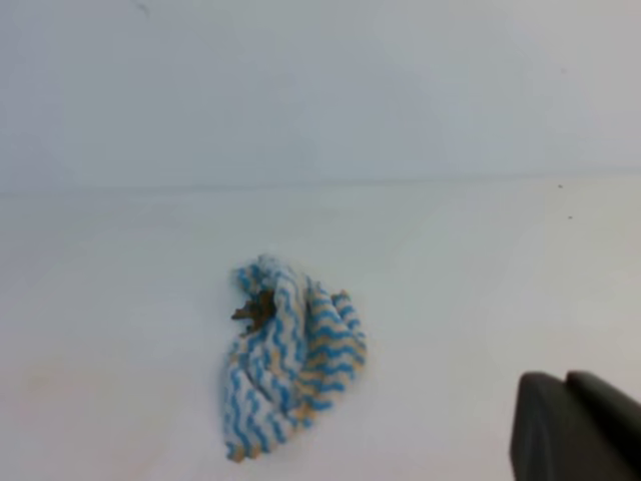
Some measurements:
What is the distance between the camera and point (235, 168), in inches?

Approx. 18.4 inches.

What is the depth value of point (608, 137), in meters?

Approx. 0.456 meters.

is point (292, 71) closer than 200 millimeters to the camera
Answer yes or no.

No.

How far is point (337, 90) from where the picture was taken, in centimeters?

Approx. 42.7 centimeters.

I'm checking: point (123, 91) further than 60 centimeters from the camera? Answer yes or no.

No.

